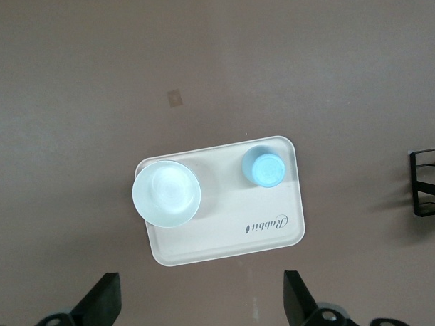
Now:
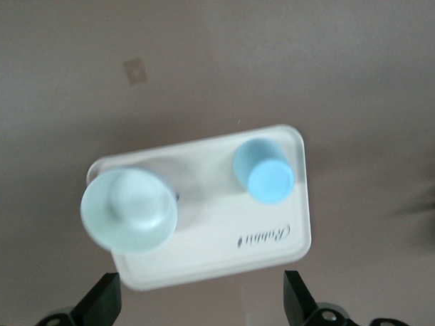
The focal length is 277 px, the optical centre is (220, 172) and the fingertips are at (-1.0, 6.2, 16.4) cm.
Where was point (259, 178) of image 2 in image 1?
[260, 166]
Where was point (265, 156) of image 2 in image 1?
[264, 152]
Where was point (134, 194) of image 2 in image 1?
[168, 185]
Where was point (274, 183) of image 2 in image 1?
[270, 170]
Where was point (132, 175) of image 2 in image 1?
[168, 169]
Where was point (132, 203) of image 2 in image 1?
[166, 192]
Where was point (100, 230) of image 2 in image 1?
[142, 210]
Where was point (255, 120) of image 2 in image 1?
[258, 132]
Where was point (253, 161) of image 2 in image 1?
[256, 157]
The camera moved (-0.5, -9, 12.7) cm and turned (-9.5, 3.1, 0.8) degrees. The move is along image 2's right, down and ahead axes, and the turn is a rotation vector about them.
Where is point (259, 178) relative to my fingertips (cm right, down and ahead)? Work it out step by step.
Match in image 1: (260, 166)
Lens distortion: small
Without the rotation = (260, 166) rotated by (9.5, -3.1, -0.8) degrees = (245, 119)
Shift in y = 119 - 178 = -59 px
Pixels from centre = 119 - 172 = -53 px
Depth = (focal length * move down - pixels from centre * move ahead) / shift = (277 * (-9) - (-53) * 12.7) / (-59) = (-2493 - (-673.1)) / (-59) = -1819.9 / (-59) = 30.8 cm
Right of the camera = (x - centre x) * depth / focal length = (259 - 220) * 30.8 / 277 = 4.3 cm
Down from the camera = (y - centre y) * depth / focal length = (178 - 172) * 30.8 / 277 = 0.7 cm
From the fingertips = (right, down, depth) - fingertips = (4.3, 0.7, 30.8) - (-1.0, 6.2, 16.4) = (5.3, -5.5, 14.4) cm
Would the fingertips close on that exact spot? no
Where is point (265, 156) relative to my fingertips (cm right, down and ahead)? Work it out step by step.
Match in image 1: (264, 152)
Lens distortion: small
Without the rotation = (264, 152) rotated by (9.5, -3.1, -0.8) degrees = (249, 105)
Shift in y = 105 - 156 = -51 px
Pixels from centre = 105 - 172 = -67 px
Depth = (focal length * move down - pixels from centre * move ahead) / shift = (277 * (-9) - (-67) * 12.7) / (-51) = (-2493 - (-850.9)) / (-51) = -1642.1 / (-51) = 32.2 cm
Right of the camera = (x - centre x) * depth / focal length = (265 - 220) * 32.2 / 277 = 5.2 cm
Down from the camera = (y - centre y) * depth / focal length = (156 - 172) * 32.2 / 277 = -1.9 cm
From the fingertips = (right, down, depth) - fingertips = (5.2, -1.9, 32.2) - (-1.0, 6.2, 16.4) = (6.2, -8.1, 15.8) cm
Would the fingertips close on that exact spot? no
